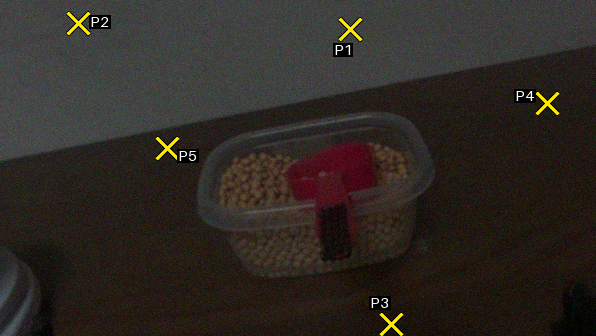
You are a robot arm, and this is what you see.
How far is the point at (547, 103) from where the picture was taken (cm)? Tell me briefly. Roughly 51.2 cm.
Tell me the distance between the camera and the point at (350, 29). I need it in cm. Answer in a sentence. It's 58.2 cm away.
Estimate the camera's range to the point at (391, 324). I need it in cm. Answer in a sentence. I'd say 30.6 cm.
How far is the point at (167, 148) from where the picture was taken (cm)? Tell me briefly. 58.0 cm.
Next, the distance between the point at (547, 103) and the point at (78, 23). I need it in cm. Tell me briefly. About 51.2 cm.
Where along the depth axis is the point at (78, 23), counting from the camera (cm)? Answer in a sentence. It's 55.5 cm away.
